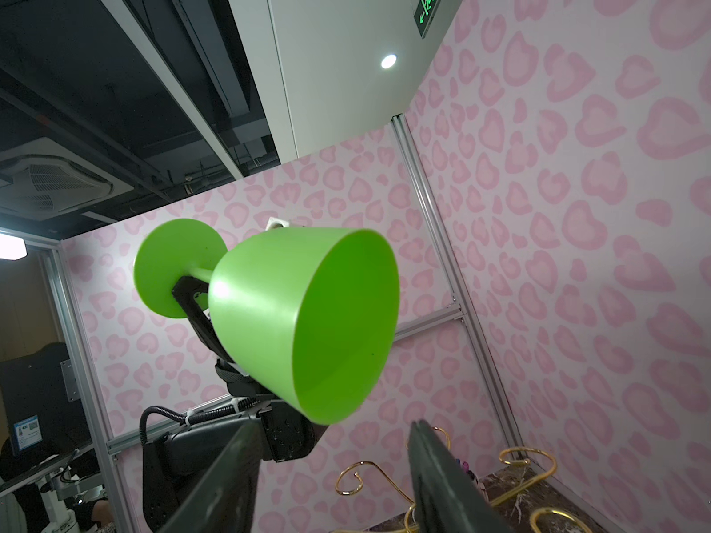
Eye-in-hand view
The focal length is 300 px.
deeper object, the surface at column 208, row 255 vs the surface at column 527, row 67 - the surface at column 527, row 67
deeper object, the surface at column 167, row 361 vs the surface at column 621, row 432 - the surface at column 167, row 361
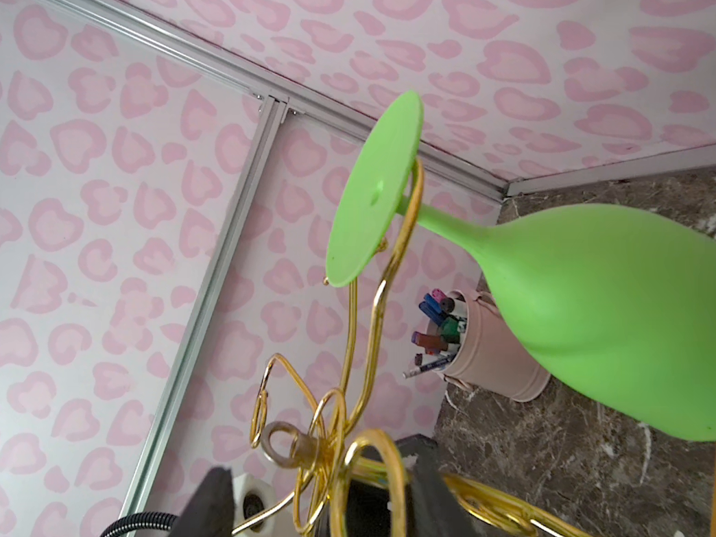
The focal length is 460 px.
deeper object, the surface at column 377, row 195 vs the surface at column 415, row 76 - the surface at column 415, row 76
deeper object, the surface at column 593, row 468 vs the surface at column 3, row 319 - the surface at column 3, row 319
